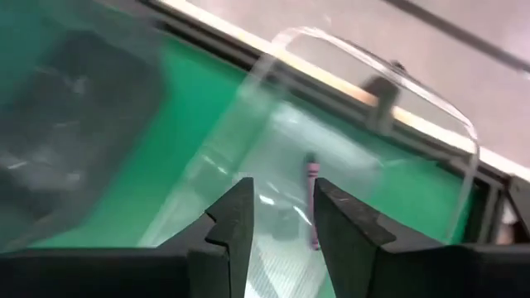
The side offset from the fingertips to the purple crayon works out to 4 centimetres right.
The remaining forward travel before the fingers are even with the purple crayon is 15 centimetres.
